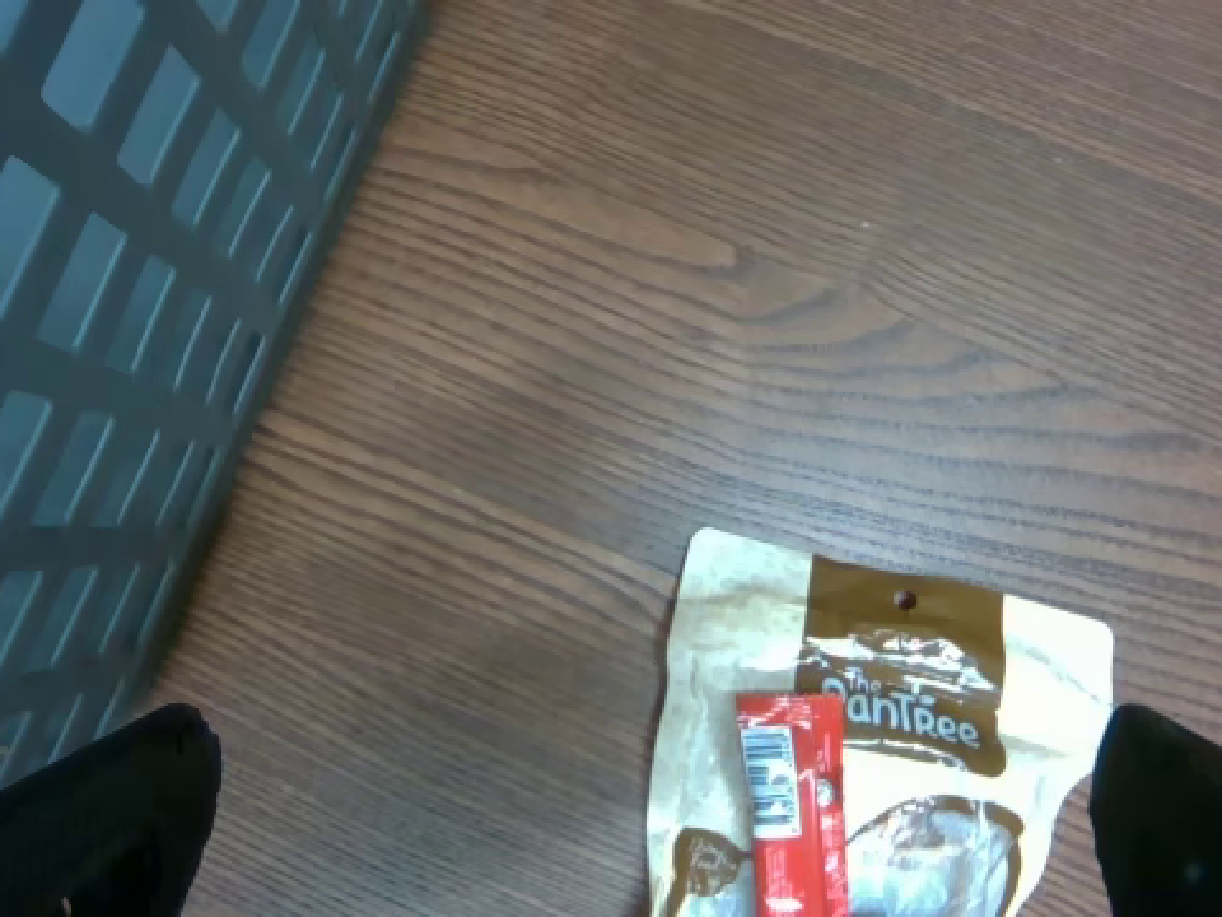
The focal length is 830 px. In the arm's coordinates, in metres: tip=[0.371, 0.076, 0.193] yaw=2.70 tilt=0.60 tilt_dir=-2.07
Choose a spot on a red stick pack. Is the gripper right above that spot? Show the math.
Red stick pack: at (787, 722)
Spot straight below the gripper: (617, 639)
Error right in the image: about 0.054 m
Error up in the image: about -0.023 m
Image right, in the arm's axes = (cos(yaw), sin(yaw)) = (cos(2.70), sin(2.70)) = (-0.904, 0.427)
Image up, in the arm's axes = (-sin(yaw), cos(yaw)) = (-0.427, -0.904)
Move = error right * image right + error up * image up = 0.054 * (-0.904, 0.427) + (-0.023) * (-0.427, -0.904) = (-0.039, 0.044) m
Goal = tip + move = (0.371, 0.076) + (-0.039, 0.044) = (0.332, 0.120) m
Distance to move = sqrt((-0.039)^2 + 0.044^2) = 0.059 m
Lined up (within 0.02 m)? 0.059 >= 0.02, so no
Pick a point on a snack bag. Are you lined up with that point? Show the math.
Snack bag: at (963, 671)
Spot straight below the gripper: (617, 639)
Error right in the image: about 0.117 m
Error up in the image: about -0.008 m
Image right, in the arm's axes = (cos(yaw), sin(yaw)) = (cos(2.70), sin(2.70)) = (-0.904, 0.427)
Image up, in the arm's axes = (-sin(yaw), cos(yaw)) = (-0.427, -0.904)
Move = error right * image right + error up * image up = 0.117 * (-0.904, 0.427) + (-0.008) * (-0.427, -0.904) = (-0.102, 0.057) m
Goal = tip + move = (0.371, 0.076) + (-0.102, 0.057) = (0.269, 0.133) m
Distance to move = sqrt((-0.102)^2 + 0.057^2) = 0.117 m
Lined up (within 0.02 m)? 0.117 >= 0.02, so no
